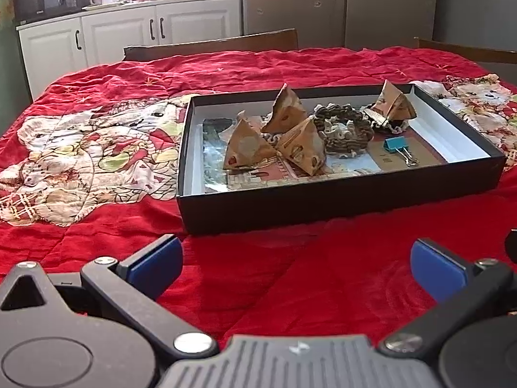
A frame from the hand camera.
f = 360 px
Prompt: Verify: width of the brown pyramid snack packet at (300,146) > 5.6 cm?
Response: no

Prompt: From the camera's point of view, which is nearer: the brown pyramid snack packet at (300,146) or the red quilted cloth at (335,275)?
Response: the red quilted cloth

